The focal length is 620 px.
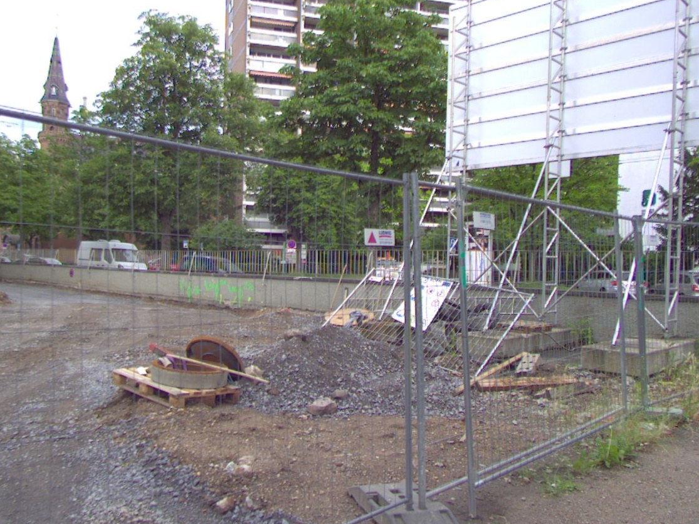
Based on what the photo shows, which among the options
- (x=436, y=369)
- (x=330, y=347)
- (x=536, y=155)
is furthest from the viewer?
(x=536, y=155)

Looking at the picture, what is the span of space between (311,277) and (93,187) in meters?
23.8

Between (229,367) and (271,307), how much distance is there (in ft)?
39.2

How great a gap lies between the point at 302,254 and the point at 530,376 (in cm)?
5016

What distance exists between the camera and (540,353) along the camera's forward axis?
1058cm

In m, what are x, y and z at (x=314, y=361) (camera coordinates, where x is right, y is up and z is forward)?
(-0.39, -1.06, 6.85)

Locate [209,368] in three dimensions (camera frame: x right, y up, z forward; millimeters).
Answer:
(-1500, -1100, 6495)

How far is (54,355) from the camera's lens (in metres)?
8.98

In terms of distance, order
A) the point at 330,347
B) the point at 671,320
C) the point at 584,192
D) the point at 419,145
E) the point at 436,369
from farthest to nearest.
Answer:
1. the point at 584,192
2. the point at 419,145
3. the point at 671,320
4. the point at 436,369
5. the point at 330,347

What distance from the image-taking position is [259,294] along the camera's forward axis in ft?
61.1

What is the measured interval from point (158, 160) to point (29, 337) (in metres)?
19.4

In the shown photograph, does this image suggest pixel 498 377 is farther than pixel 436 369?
Yes

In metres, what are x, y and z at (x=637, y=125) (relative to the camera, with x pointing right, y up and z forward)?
(4.90, 2.27, 11.62)

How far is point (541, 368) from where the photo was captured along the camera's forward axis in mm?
9339

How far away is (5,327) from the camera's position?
12.3 metres

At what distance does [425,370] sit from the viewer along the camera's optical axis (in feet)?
27.4

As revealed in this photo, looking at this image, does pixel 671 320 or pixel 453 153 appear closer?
pixel 671 320

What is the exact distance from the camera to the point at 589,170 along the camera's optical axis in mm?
33279

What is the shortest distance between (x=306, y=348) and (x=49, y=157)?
34803 millimetres

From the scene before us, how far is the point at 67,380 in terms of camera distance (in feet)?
23.6

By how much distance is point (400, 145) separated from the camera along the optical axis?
19.0 meters

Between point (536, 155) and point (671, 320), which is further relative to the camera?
point (536, 155)

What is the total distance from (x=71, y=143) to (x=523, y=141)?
1251 inches
